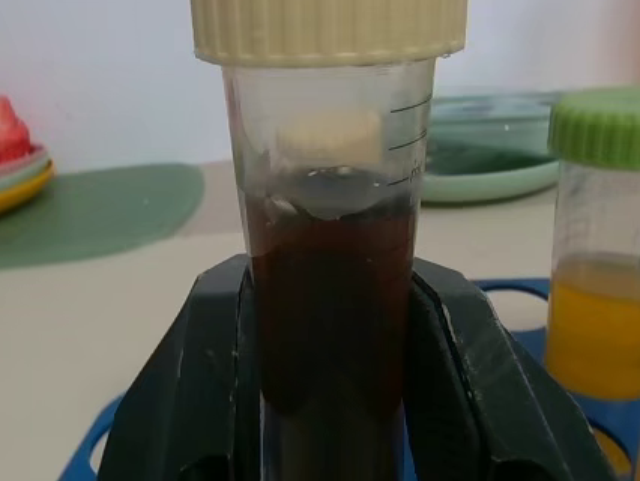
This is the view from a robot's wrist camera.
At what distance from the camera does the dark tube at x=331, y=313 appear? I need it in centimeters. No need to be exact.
8
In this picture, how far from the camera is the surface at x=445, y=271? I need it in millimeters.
86
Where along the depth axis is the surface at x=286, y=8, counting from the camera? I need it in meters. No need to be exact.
0.06
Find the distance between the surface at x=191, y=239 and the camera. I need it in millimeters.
395
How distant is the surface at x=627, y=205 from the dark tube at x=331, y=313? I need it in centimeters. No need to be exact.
9
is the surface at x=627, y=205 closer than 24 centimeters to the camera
Yes.
